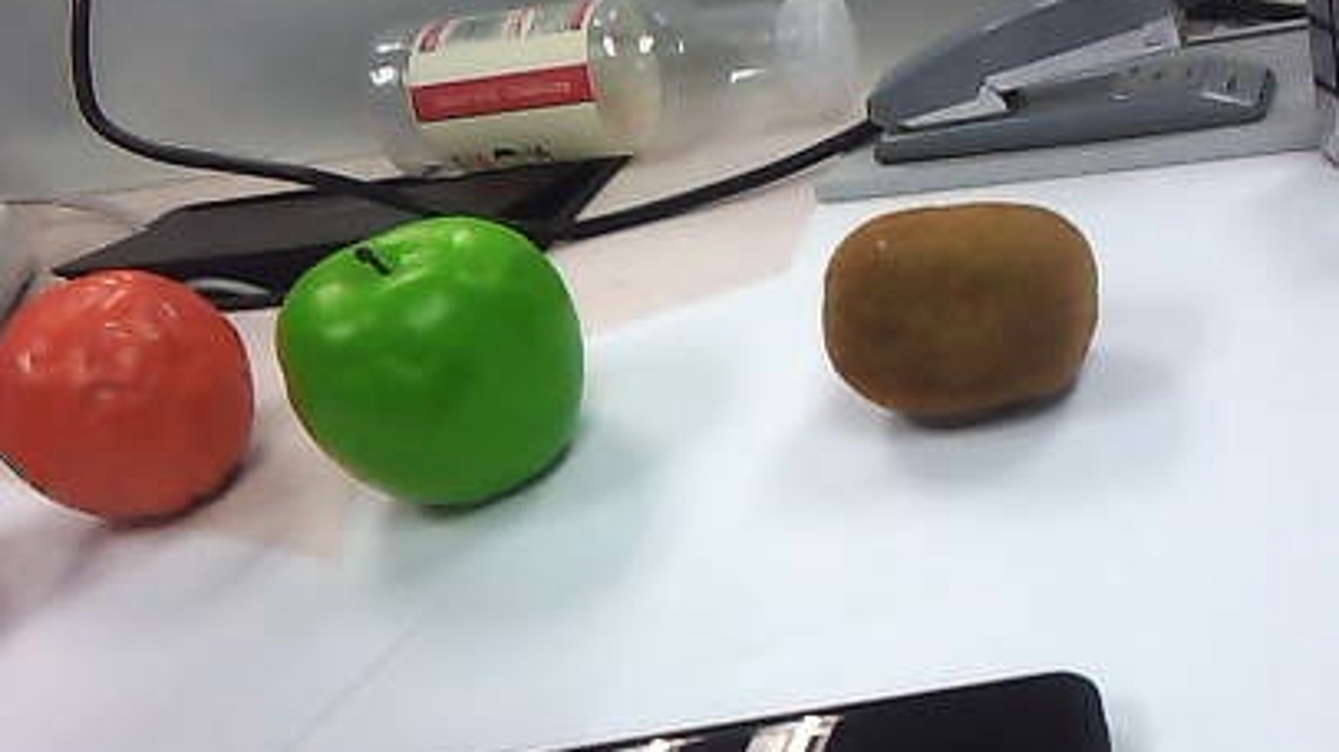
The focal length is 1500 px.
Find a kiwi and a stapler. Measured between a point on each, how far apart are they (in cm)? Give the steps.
Kiwi: at (958, 305), depth ≈ 36.1 cm
Stapler: at (1089, 64), depth ≈ 49.3 cm
Gap across the image ≈ 10.7 cm
Depth gap = 49.3 − 36.1 = 13.2 cm
Total distance = √(gap across the image² + depth gap²) = √(10.7² + 13.2²) = 17.0 cm
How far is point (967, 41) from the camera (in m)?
0.50
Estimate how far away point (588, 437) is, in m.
0.44
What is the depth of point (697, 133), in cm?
61.0
